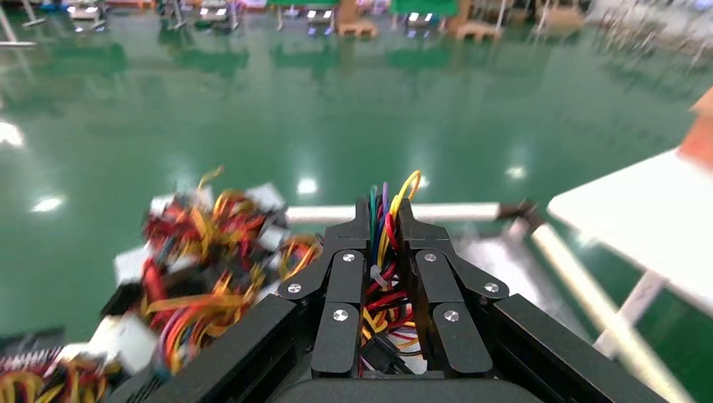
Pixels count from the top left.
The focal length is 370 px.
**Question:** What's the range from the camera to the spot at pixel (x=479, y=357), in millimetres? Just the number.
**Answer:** 77

